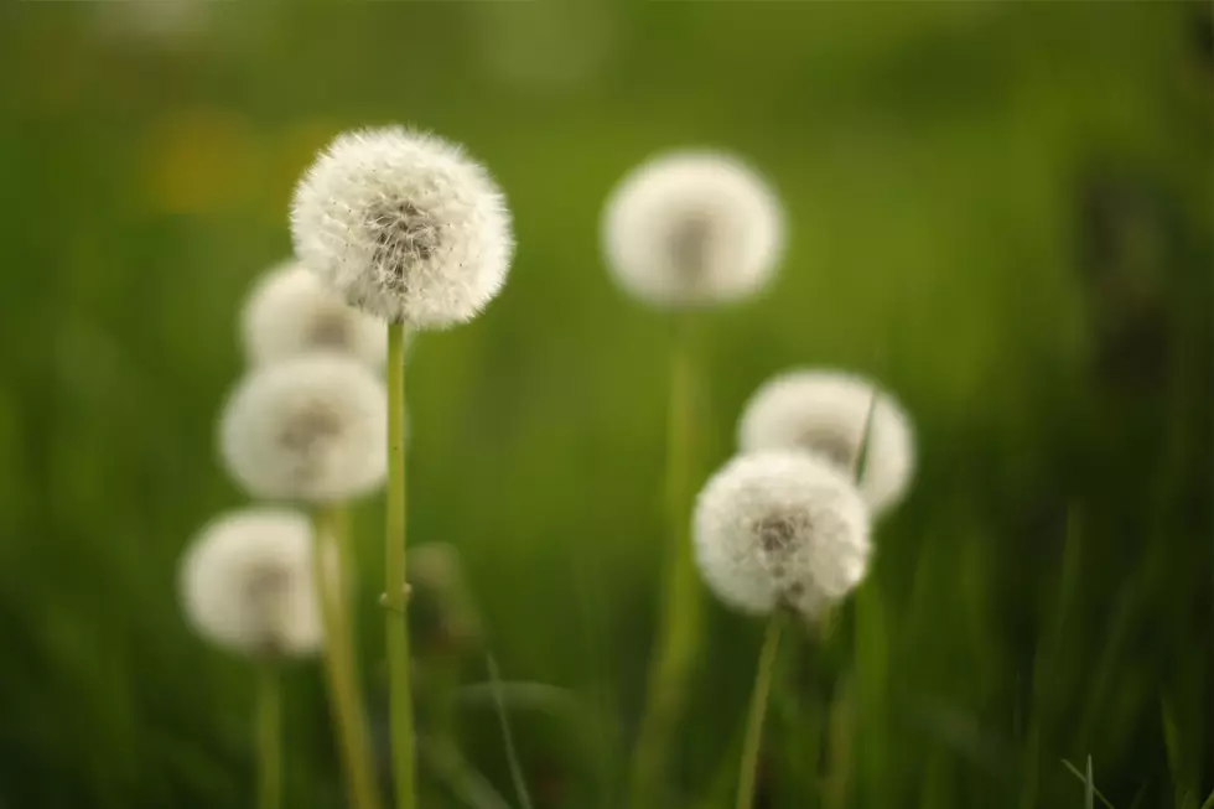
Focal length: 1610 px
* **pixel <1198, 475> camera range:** 43.8 cm.
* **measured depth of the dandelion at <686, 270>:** 40.8 cm.
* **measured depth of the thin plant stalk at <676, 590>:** 40.2 cm.
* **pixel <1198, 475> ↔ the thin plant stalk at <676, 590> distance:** 15.0 cm.
